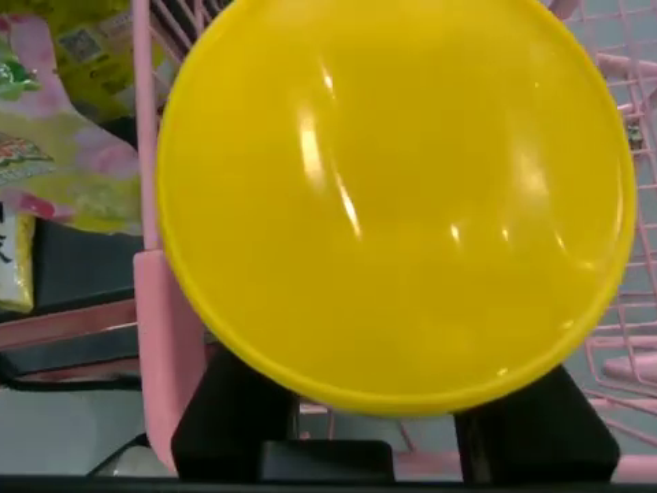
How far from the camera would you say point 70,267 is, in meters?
0.408
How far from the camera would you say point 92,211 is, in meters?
0.348
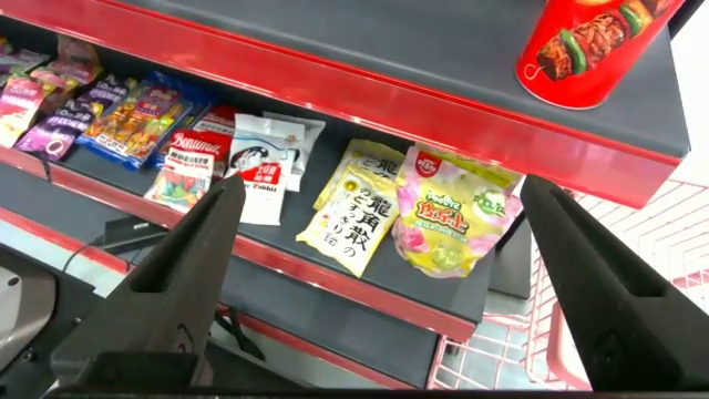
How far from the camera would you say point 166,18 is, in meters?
0.283
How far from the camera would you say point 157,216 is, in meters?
0.704
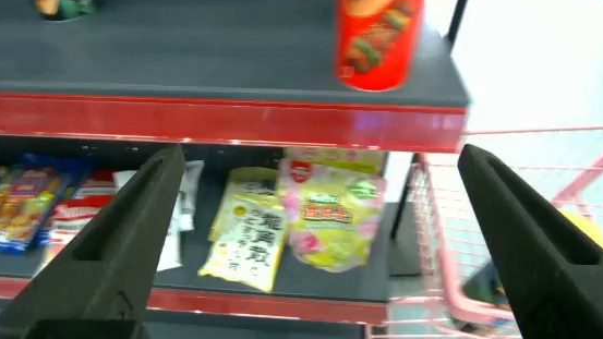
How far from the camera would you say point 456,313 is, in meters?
0.402
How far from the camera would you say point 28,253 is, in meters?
0.674
